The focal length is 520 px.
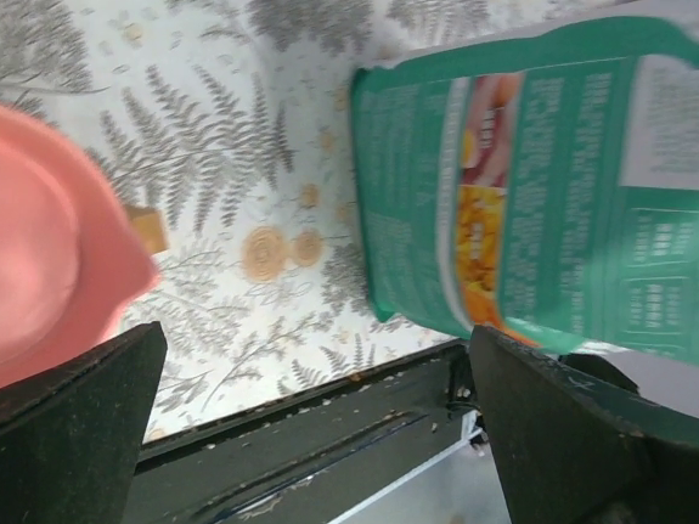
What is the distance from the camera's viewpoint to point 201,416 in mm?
349

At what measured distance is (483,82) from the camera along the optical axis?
0.28m

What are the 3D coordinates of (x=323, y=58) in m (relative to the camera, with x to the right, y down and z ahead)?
(-0.019, -0.146, 0.377)

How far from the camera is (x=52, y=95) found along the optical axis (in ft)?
0.82

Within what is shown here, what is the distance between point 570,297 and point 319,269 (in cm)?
19.7

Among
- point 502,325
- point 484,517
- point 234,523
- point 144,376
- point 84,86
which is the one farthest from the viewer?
point 484,517

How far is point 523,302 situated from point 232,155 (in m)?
0.20

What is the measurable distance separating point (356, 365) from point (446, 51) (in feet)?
0.88

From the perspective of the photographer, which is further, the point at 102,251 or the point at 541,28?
the point at 541,28

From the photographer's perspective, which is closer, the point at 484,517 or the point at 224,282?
the point at 224,282

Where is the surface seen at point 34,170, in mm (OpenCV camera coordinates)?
(-139, -40, 222)

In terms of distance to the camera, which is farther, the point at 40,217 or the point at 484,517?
the point at 484,517

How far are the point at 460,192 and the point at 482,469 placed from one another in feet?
1.63

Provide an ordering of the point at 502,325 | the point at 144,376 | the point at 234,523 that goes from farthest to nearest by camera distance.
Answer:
the point at 234,523
the point at 502,325
the point at 144,376

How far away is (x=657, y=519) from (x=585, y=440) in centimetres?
1.9

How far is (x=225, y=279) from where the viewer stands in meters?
0.35

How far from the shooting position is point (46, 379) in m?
0.09

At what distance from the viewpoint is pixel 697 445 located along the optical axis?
0.215 feet

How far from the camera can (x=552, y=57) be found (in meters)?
0.27

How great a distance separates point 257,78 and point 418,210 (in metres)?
0.14

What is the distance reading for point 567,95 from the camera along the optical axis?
0.816 ft

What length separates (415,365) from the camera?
533mm

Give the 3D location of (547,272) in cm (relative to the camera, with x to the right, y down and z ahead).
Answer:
(10.0, 0.6, 27.0)
